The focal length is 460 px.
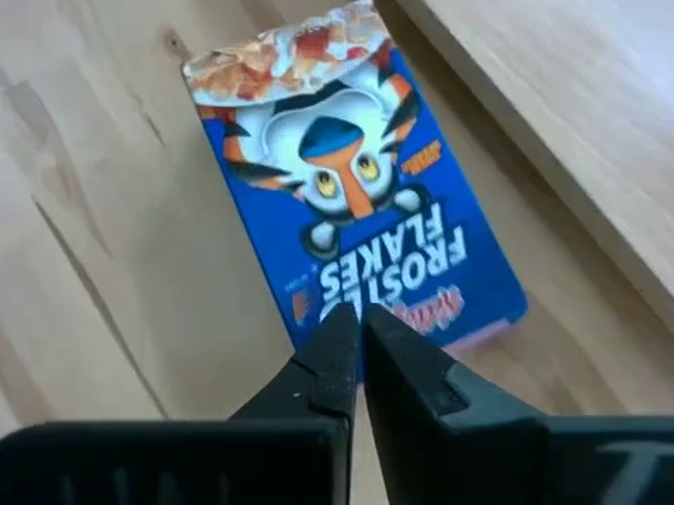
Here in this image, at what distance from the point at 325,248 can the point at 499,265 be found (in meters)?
0.054

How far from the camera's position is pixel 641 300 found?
0.615 ft

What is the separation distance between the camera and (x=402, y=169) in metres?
0.147

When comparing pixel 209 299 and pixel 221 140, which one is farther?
pixel 209 299

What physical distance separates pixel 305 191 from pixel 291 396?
89 mm

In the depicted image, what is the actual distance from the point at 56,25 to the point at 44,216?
0.288 ft

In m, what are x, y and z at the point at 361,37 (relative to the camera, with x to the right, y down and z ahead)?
(0.008, -0.074, 0.156)

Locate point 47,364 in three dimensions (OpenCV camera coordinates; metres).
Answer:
(-0.108, 0.042, 0.165)

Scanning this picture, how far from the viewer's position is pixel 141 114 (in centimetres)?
18.9

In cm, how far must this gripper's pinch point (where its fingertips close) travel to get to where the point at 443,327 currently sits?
3.8

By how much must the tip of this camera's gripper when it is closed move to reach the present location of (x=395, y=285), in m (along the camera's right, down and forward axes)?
(0.011, -0.008, 0.030)

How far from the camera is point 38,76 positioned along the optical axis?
0.189 m

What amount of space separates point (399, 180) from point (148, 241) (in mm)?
101

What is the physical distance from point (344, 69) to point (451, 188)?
5.3cm

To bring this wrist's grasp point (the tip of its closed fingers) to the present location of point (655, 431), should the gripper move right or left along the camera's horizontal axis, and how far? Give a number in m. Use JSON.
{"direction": "right", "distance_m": 0.018}

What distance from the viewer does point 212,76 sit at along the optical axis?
149 mm

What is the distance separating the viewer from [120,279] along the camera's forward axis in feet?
0.570

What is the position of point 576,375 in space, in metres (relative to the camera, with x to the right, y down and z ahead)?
(0.093, 0.048, 0.179)

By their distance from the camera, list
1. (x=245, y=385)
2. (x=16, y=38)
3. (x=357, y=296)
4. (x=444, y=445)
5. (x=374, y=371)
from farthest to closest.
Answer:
1. (x=16, y=38)
2. (x=245, y=385)
3. (x=357, y=296)
4. (x=374, y=371)
5. (x=444, y=445)

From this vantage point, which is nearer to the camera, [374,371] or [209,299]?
[374,371]

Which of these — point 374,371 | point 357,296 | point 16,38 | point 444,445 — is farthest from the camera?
point 16,38

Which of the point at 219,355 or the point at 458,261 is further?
the point at 219,355

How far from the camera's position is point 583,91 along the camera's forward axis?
0.511 ft

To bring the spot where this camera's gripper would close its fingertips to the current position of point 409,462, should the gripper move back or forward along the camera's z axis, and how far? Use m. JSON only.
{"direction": "back", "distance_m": 0.040}

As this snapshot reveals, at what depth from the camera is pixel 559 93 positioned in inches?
6.10

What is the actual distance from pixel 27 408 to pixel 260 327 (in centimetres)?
8.9

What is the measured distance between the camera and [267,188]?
0.467ft
